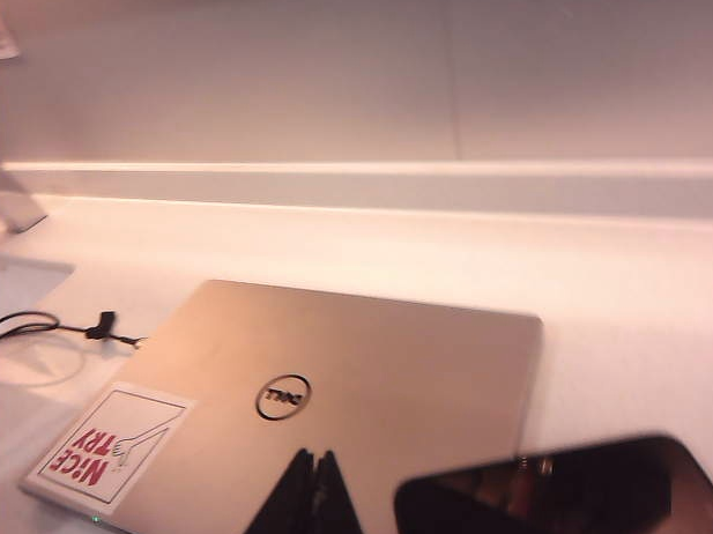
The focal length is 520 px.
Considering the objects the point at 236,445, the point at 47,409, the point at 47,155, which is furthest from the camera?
the point at 47,155

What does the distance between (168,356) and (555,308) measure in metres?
0.320

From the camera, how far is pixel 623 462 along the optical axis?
0.294 meters

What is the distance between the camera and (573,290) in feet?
1.398

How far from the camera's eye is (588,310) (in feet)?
1.332

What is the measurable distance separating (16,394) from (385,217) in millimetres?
395

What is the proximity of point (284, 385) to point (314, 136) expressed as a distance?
0.310 meters

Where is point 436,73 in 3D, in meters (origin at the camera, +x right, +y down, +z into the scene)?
(0.074, -0.179, 0.487)

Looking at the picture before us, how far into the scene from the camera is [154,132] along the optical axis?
0.695m

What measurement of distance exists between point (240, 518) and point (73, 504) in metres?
0.124

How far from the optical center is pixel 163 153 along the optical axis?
713mm

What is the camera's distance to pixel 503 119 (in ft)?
1.605

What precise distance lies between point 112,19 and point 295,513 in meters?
0.666

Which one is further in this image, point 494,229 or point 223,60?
point 223,60

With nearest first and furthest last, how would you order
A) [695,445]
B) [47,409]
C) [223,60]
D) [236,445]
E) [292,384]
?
[695,445] → [236,445] → [292,384] → [47,409] → [223,60]

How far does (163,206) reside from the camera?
2.431 feet

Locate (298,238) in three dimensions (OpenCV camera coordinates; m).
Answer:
(-0.065, -0.032, 0.591)

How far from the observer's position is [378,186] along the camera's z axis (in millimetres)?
579

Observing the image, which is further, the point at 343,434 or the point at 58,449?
the point at 58,449

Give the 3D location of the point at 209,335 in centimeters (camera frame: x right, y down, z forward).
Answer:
(-12.6, 5.9, 45.5)

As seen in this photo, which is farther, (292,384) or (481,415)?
(292,384)

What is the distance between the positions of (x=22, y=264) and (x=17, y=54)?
0.910 feet

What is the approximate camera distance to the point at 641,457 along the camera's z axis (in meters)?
0.294
